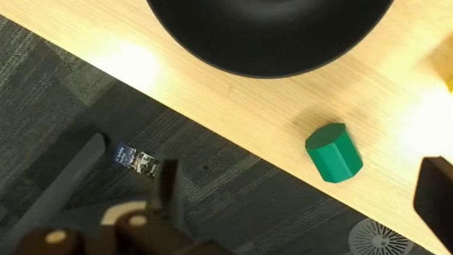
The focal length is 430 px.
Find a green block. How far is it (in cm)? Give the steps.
Pixel: (331, 148)
Edges: (320, 128), (347, 178)
Size in pixels = √((347 − 320)² + (178 − 128)²) = 57 px
Real size ≈ 4.9 cm
Depth = focal length × real size / size in pixels = 430 × 4.9 / 57 = 37.0 cm
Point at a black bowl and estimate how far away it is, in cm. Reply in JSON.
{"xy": [266, 8], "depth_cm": 33.2}
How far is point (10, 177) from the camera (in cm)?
162.9
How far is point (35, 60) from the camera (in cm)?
135.3
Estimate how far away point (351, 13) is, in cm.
29.1
